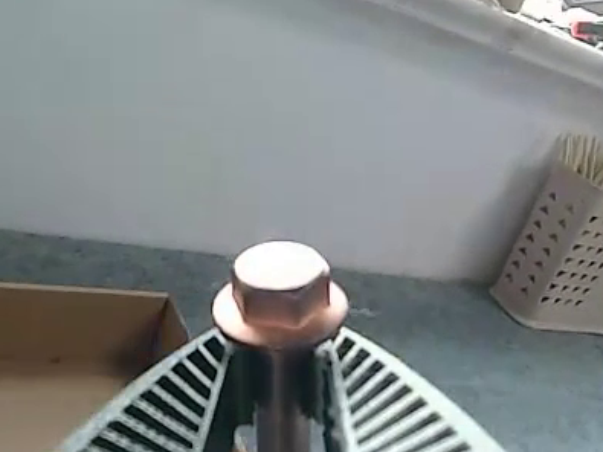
the depth at the surface at [257, 391]?
1: 0.074m
2: 0.120m

2

Distance between the copper bolt located at [280, 298] and the surface at [602, 275] please
1: 0.200m
2: 0.356m
3: 0.635m
4: 0.112m

3

Say the depth of the surface at [602, 275].
1: 0.672m
2: 0.478m

1

Could you estimate how far the surface at [475, 238] is from the camera?
1: 1.128m
2: 0.685m

2

What's the 3D distance the surface at [122, 237] to the surface at [257, 391]?
1: 0.446m
2: 0.699m

1

How far away from the viewer does the copper bolt located at [280, 298] sit?
1: 0.113m
2: 0.018m
3: 0.061m
4: 0.033m

1

How far from the camera would you say the surface at [2, 248] is?
1: 0.142m
2: 0.263m
3: 0.077m
4: 0.488m

4

